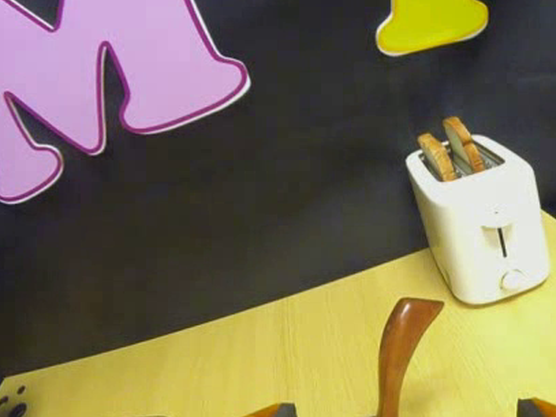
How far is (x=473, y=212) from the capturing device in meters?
0.41

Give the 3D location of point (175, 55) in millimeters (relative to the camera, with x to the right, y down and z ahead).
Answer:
(-119, -185, 442)

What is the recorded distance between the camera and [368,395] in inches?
15.76

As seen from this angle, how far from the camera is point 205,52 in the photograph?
0.45 m

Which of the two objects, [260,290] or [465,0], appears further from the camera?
[260,290]

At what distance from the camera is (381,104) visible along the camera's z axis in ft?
1.70

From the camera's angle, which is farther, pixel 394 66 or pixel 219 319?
pixel 219 319

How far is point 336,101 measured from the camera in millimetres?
508

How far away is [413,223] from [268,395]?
1.120 ft

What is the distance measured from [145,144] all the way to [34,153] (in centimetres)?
14.4

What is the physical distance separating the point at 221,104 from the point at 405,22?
0.24m

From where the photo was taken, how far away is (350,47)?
472 mm

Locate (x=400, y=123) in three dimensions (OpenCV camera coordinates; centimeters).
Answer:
(15.3, -12.4, 53.4)

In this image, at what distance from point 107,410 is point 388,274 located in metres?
0.48

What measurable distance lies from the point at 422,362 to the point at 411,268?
0.21 meters

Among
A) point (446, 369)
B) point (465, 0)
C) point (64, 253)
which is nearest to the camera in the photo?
point (446, 369)

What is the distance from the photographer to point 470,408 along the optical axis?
0.33 metres

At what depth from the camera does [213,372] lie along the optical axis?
0.55 metres

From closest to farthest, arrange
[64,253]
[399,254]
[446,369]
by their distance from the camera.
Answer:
[446,369] → [64,253] → [399,254]

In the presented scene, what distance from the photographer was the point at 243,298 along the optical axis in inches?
25.82

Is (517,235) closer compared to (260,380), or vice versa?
(517,235)

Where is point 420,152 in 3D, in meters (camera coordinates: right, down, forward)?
(0.184, -0.085, 0.549)

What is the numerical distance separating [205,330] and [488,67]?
599 millimetres
